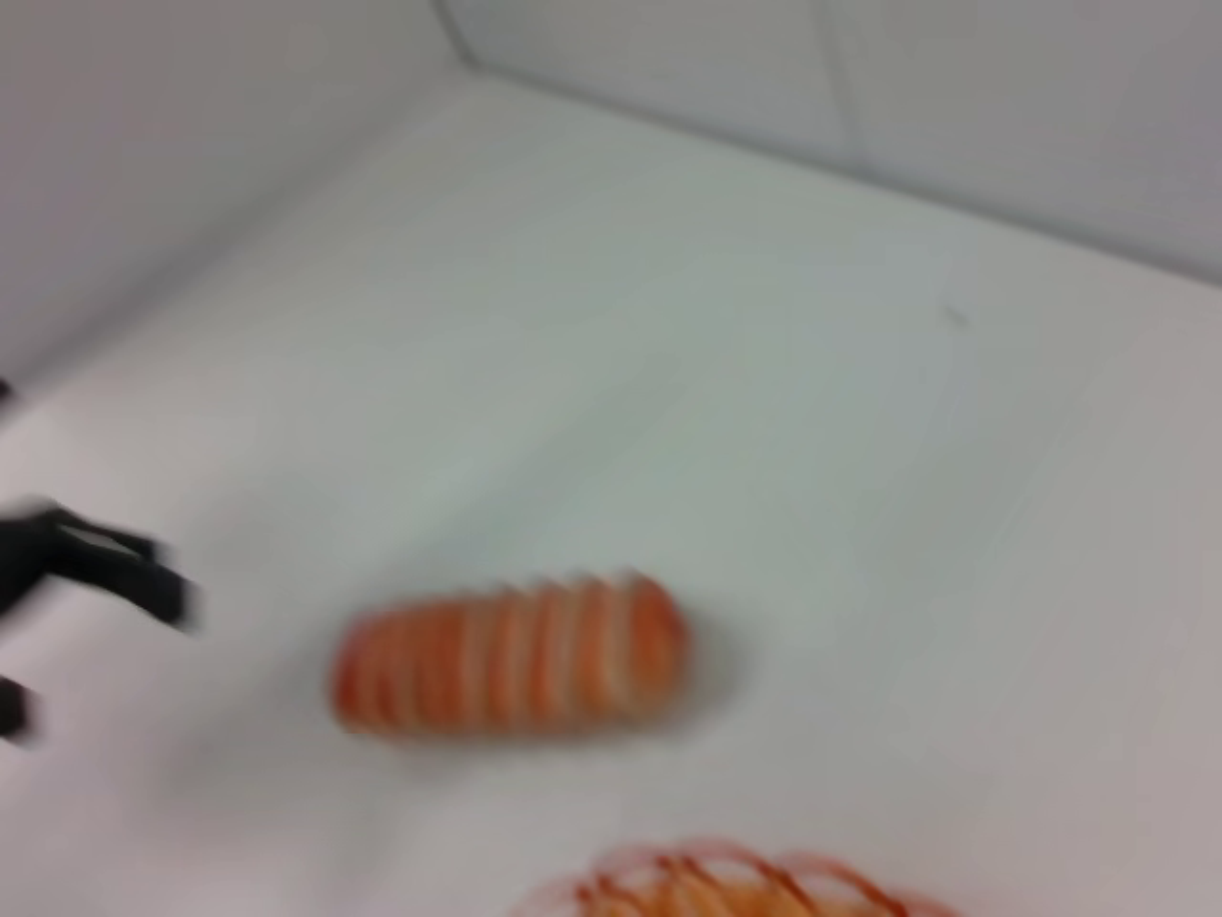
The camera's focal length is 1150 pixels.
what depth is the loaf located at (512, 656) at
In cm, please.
40.1 cm
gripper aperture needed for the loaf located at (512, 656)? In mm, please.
54 mm
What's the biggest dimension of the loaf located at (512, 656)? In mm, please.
134 mm
